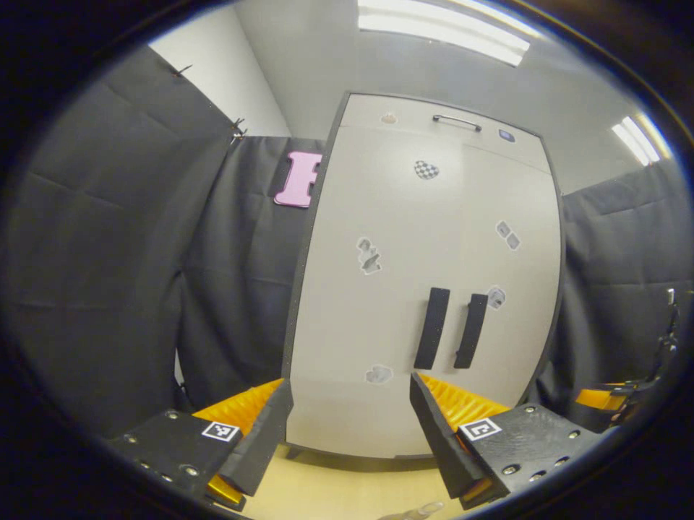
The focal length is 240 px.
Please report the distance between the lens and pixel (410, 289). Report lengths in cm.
About 34.9 cm

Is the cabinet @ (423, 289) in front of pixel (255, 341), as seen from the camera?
Yep

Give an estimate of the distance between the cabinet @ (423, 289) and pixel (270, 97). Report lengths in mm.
About 2303 mm

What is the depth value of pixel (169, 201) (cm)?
About 68.9 cm

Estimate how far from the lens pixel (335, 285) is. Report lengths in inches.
About 14.3 in

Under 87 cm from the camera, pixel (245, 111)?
Nope

